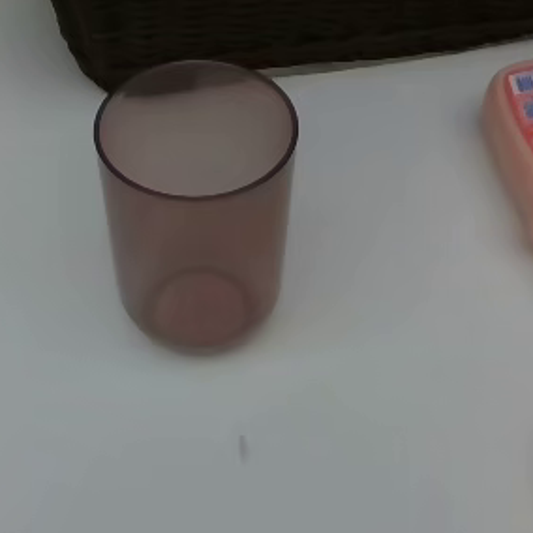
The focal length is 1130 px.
the cup real width = 2.4 inches
distance from camera to the cup = 14.1 inches
the cup size along longest axis = 4.2 inches
